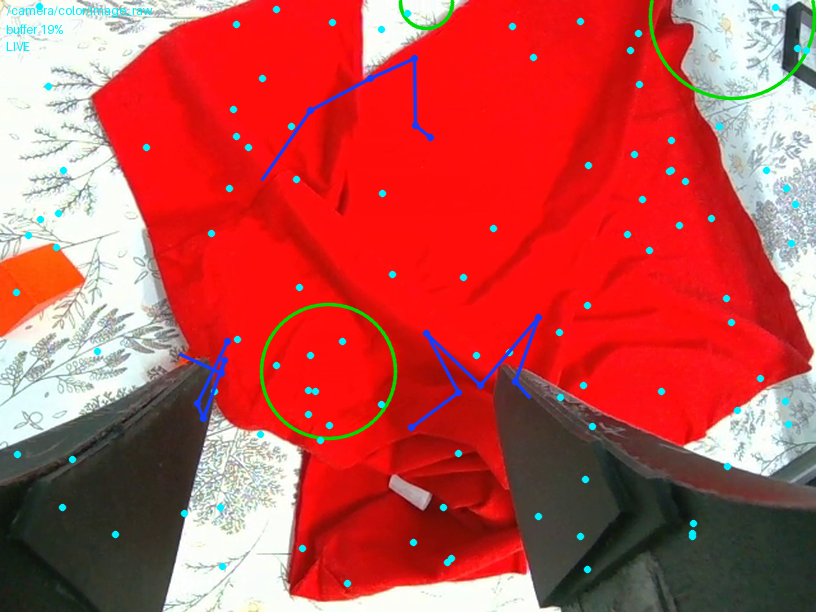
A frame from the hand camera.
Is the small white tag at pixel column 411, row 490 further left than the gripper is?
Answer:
No.
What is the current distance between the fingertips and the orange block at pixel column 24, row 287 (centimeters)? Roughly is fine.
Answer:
19
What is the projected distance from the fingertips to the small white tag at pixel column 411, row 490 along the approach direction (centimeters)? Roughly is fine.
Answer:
5
